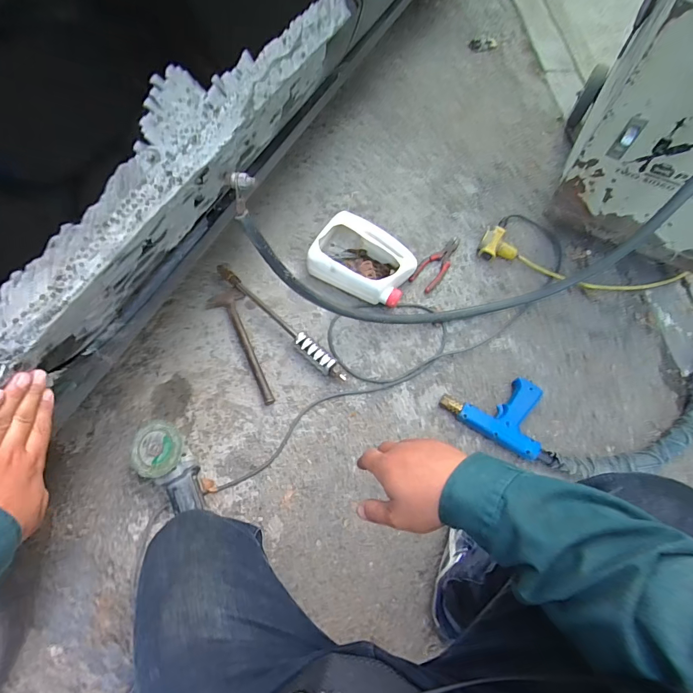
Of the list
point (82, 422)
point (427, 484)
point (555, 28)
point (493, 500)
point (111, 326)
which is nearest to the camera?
point (493, 500)

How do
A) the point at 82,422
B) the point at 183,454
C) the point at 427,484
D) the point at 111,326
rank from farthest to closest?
the point at 82,422 > the point at 183,454 > the point at 111,326 > the point at 427,484

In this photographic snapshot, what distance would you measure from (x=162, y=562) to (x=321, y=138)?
1.097 meters

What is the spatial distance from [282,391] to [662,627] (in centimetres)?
69.3

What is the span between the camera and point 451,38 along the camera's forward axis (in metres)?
1.324

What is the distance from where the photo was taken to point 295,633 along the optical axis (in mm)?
464

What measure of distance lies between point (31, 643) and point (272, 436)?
1.738 ft

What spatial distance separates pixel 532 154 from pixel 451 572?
110.5 cm

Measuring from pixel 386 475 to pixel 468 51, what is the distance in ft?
4.870

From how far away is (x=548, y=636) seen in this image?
360mm

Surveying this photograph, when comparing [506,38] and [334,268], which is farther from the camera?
[506,38]

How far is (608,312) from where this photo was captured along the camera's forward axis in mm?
963

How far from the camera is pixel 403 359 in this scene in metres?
0.887

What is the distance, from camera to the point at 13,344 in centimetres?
39.5

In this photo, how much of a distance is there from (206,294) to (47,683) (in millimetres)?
766

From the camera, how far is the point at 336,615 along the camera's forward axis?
70.6 cm

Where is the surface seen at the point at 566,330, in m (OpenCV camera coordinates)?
(0.522, -0.039, 0.933)

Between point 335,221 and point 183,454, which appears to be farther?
point 335,221

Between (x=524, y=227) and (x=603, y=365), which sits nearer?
(x=603, y=365)

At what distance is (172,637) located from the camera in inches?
18.15

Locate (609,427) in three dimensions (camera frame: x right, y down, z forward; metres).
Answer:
(0.567, 0.174, 0.849)

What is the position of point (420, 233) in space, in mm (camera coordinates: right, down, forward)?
(190, -292, 1014)

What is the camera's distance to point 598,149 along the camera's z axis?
2.483 ft
